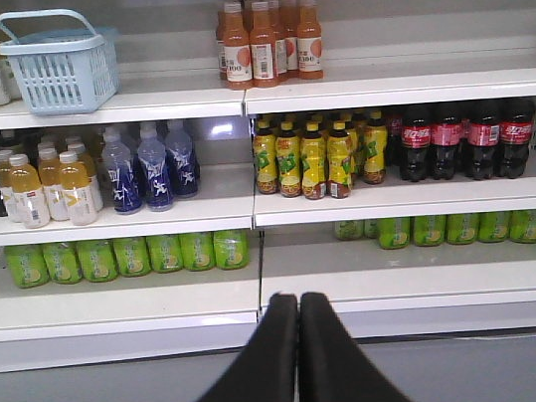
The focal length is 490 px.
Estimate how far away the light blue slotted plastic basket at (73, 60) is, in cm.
111.9
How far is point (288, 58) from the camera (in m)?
1.31
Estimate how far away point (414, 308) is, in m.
1.35
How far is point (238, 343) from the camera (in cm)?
139.1
